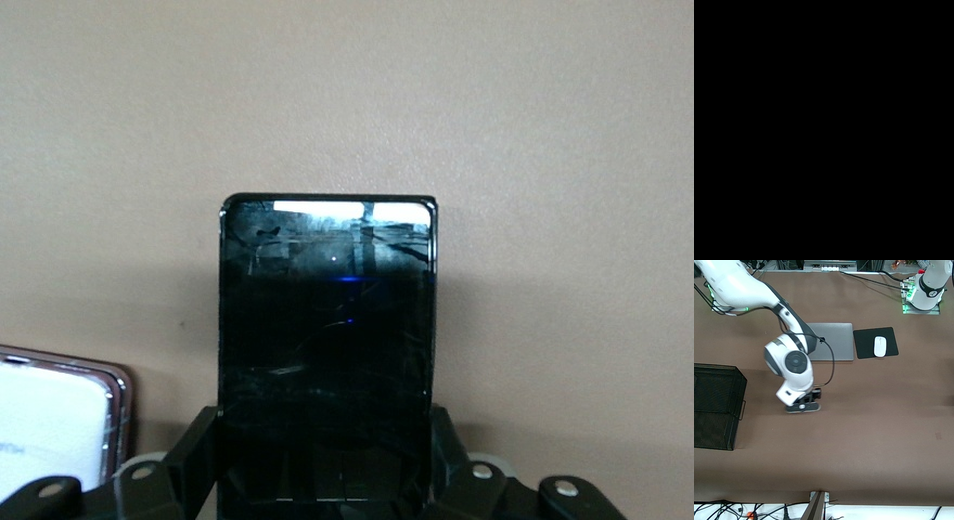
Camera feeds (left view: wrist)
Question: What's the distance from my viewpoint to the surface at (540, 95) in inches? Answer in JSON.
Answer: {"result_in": 5.6}

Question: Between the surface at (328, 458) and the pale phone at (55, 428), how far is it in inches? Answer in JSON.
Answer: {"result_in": 3.7}

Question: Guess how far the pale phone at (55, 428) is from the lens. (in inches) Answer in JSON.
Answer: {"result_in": 5.6}

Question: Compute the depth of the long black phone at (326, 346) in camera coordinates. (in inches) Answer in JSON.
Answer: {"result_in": 5.1}

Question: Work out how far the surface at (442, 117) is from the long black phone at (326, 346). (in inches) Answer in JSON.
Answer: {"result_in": 3.4}

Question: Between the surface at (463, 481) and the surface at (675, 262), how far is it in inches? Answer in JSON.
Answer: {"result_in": 4.2}

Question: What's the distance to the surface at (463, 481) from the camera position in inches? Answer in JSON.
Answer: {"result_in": 4.1}

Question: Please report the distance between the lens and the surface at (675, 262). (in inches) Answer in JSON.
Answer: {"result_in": 5.6}

